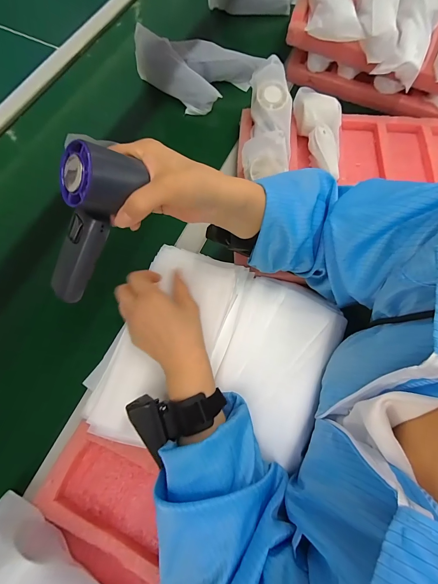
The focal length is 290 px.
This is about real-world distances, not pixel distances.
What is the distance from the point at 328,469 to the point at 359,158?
0.505 m

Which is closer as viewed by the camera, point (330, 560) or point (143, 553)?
point (330, 560)

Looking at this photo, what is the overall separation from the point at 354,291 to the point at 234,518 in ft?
0.839

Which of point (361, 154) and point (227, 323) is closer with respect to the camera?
point (227, 323)

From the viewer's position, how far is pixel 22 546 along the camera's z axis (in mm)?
275

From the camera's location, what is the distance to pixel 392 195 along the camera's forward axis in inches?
10.89

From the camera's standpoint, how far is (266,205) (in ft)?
1.019

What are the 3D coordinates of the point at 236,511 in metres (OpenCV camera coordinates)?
(0.016, 0.189, 0.250)

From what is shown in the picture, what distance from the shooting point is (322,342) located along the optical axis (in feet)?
1.240

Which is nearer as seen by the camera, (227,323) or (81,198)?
(81,198)

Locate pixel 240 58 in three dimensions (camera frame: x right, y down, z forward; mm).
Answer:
(41, -446, 545)

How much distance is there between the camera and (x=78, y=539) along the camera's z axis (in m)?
0.311

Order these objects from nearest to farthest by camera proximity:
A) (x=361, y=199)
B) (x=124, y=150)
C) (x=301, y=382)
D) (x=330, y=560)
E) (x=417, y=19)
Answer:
(x=330, y=560) → (x=124, y=150) → (x=361, y=199) → (x=301, y=382) → (x=417, y=19)

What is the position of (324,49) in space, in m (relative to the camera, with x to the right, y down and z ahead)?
(0.188, -0.430, 0.504)

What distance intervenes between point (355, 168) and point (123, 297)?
45.4cm

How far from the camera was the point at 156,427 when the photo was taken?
299 mm

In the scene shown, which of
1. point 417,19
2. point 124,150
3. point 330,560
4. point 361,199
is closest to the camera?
point 330,560

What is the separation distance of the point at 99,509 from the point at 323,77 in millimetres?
779

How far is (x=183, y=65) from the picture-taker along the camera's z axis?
1.746 feet

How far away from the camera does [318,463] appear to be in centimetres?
27.7

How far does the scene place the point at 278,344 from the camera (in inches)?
14.85

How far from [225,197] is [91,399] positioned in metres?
0.288

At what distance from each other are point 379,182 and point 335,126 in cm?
20.3
